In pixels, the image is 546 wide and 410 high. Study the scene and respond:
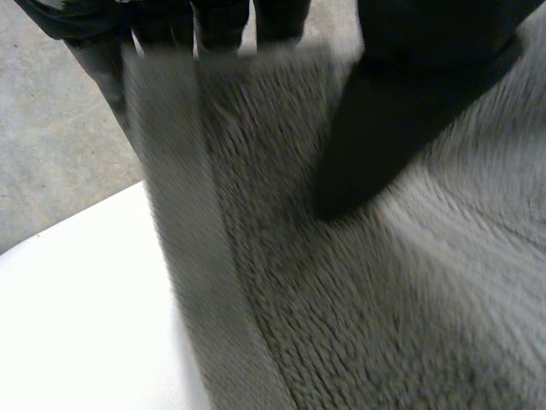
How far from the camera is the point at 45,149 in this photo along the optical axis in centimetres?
46.1

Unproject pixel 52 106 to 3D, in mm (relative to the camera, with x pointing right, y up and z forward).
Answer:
(-298, 137, 447)

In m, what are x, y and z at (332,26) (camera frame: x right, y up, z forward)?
(0.093, 0.287, 0.529)

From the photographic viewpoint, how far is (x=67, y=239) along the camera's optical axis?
0.42m

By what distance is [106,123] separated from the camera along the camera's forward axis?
0.47m

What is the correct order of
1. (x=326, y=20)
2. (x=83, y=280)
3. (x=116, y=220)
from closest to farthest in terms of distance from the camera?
1. (x=83, y=280)
2. (x=116, y=220)
3. (x=326, y=20)

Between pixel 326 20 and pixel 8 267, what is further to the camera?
pixel 326 20

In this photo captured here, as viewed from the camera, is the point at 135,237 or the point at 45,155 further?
the point at 45,155

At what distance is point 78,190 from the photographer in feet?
1.61

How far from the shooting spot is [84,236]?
405mm

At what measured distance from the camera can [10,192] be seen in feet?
1.53

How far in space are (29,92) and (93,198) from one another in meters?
0.16

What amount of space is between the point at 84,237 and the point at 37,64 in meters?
0.23

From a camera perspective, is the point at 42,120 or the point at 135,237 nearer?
the point at 135,237

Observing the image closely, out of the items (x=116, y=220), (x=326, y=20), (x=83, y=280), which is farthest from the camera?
(x=326, y=20)

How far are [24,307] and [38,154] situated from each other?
0.25 metres

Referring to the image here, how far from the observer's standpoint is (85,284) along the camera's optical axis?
29.9cm

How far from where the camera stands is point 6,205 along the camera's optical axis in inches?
18.48

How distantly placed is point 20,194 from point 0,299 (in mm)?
190

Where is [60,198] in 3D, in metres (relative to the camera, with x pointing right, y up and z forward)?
(-0.314, 0.014, 0.488)

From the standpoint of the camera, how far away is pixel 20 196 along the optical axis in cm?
47.1

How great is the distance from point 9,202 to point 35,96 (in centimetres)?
15.4

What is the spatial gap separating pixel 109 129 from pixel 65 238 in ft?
0.54
